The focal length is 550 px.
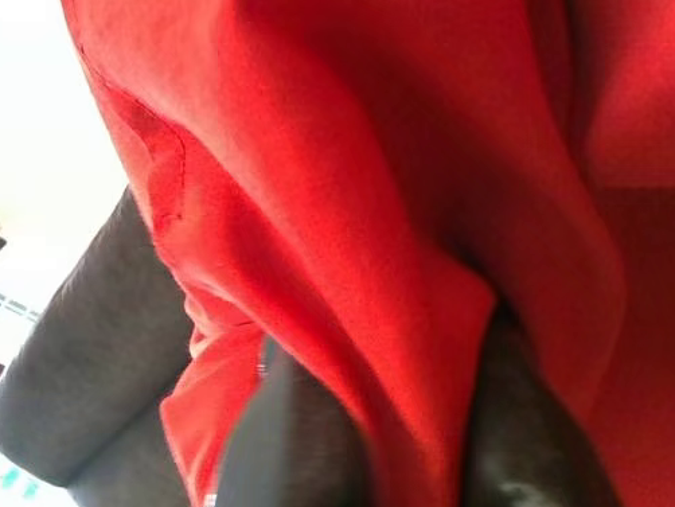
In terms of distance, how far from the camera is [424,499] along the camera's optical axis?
2.15 inches

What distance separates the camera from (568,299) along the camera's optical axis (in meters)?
0.074

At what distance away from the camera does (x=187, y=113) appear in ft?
0.215

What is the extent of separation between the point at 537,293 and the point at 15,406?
38.36 inches

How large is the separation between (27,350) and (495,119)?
93.3 cm

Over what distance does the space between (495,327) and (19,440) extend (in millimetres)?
1011

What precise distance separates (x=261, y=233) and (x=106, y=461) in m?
0.956

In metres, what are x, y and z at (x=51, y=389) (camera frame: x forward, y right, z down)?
(0.832, -0.435, 0.208)

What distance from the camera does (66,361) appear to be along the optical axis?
0.814m

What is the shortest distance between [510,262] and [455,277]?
0.036 feet

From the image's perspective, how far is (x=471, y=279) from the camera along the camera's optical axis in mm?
66

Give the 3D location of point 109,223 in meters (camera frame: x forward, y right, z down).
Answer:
(0.761, -0.314, -0.040)

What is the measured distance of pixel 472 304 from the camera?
2.49 inches

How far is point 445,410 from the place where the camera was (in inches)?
2.15

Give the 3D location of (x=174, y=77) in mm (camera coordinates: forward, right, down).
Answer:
(66, -19, -21)

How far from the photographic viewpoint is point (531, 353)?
6.3 cm

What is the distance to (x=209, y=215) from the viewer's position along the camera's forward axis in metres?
0.067

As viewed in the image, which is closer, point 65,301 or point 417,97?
point 417,97

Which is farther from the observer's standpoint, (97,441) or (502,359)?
(97,441)

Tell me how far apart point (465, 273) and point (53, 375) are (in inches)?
35.39
